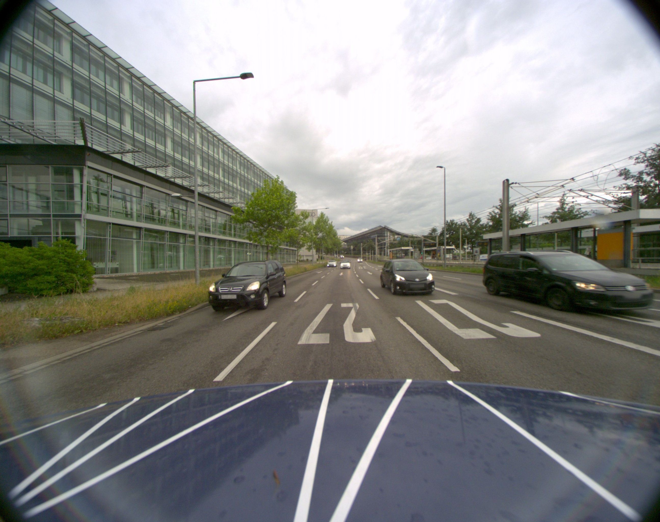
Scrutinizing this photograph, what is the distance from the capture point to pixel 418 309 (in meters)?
7.54

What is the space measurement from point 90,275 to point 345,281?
46.9 feet

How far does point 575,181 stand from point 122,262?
36618 millimetres

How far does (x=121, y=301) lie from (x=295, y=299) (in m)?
6.19

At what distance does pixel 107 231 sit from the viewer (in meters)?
19.2

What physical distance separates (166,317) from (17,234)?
61.5 ft

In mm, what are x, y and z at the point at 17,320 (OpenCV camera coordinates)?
(-7925, 1422, 5854)

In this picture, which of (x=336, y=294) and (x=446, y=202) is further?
(x=446, y=202)

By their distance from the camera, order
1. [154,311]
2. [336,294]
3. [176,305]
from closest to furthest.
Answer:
[154,311], [176,305], [336,294]

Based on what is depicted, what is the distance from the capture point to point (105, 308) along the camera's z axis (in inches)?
254

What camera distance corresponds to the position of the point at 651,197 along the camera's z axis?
28.0 metres

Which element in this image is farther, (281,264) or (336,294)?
(281,264)

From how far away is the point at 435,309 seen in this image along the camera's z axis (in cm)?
737

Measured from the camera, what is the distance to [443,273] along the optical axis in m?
22.1

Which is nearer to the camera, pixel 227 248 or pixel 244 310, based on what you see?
pixel 244 310

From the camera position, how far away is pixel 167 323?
22.5 ft

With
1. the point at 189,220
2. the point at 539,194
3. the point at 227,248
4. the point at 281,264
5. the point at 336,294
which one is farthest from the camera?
the point at 281,264

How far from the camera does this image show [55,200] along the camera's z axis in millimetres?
15704

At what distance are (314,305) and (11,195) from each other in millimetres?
22531

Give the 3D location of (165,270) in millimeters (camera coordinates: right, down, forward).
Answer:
(-16153, 685, 22616)

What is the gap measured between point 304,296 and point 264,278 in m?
2.46

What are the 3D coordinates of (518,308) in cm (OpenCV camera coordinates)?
(570, 138, 708)

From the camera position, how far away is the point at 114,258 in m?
20.4
